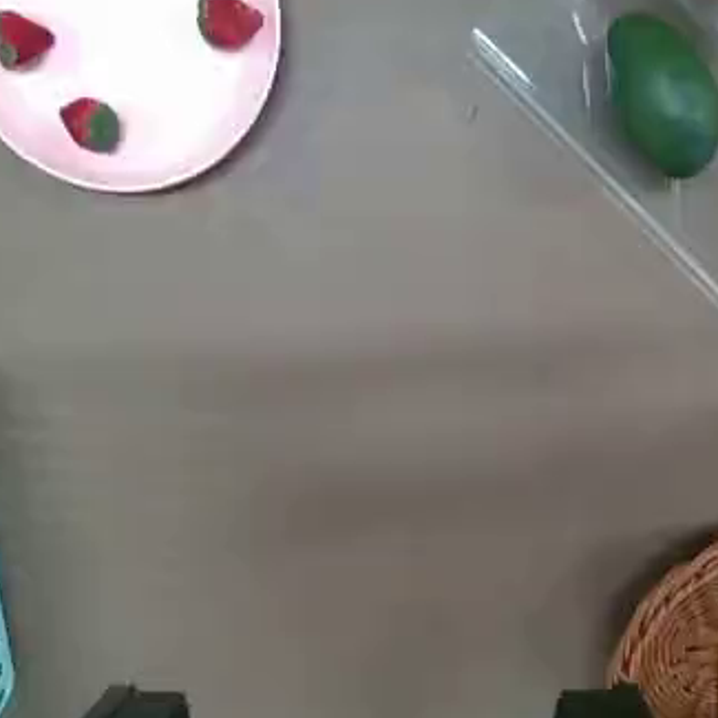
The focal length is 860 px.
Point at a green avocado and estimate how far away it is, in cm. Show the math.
Location: (663, 91)
Edges: (635, 13), (693, 173)
Span in pixels = sqrt((693 - 635)^2 + (173 - 13)^2) = 170 px
Real span: about 9.4 cm
Distance = focal length * real span / span in pixels = 860 * 9.4 / 170 = 47.6 cm
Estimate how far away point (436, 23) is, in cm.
53.3
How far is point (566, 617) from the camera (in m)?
0.654
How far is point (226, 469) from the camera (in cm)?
60.6
